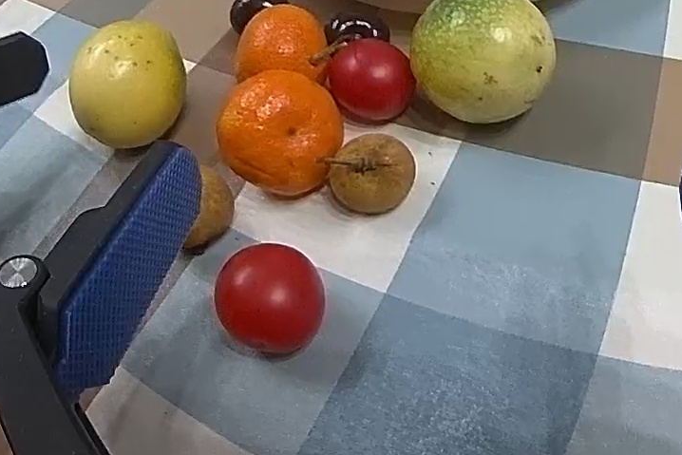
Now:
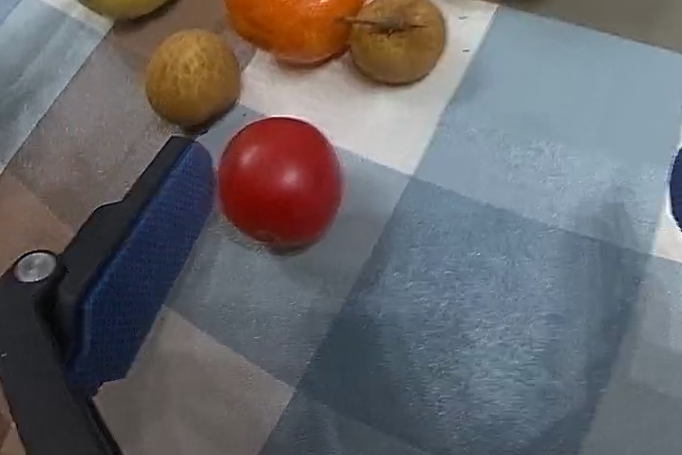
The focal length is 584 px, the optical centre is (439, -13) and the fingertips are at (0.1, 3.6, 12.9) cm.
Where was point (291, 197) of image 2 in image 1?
[279, 311]
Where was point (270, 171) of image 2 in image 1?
[261, 289]
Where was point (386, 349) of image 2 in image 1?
[364, 438]
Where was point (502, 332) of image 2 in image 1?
[466, 424]
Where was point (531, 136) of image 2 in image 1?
[491, 257]
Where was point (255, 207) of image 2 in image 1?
[248, 320]
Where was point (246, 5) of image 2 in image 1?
[237, 146]
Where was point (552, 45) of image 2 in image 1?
[510, 175]
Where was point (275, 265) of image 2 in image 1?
[266, 369]
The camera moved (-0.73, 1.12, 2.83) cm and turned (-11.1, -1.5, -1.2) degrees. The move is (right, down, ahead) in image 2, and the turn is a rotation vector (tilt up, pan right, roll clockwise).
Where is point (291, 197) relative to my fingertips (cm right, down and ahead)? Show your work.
Match in image 1: (279, 311)
Lens distortion: too large to triangulate
Depth by eye ≈ 14.5 cm
Right of the camera ≈ -3.9 cm
Down from the camera ≈ 5.6 cm
Offset = (right, down, depth) - fingertips = (-3.9, 5.6, 14.5) - (0.1, 3.6, 12.9) = (-4.0, 2.0, 1.6) cm
Between the fingers? no
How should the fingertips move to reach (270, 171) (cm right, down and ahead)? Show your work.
Match in image 1: (261, 289)
Lens distortion: too large to triangulate
Depth by eye ≈ 14.5 cm
Right of the camera ≈ -4.5 cm
Down from the camera ≈ 4.9 cm
Offset = (right, down, depth) - fingertips = (-4.5, 4.9, 14.5) - (0.1, 3.6, 12.9) = (-4.6, 1.3, 1.6) cm
Between the fingers? maybe
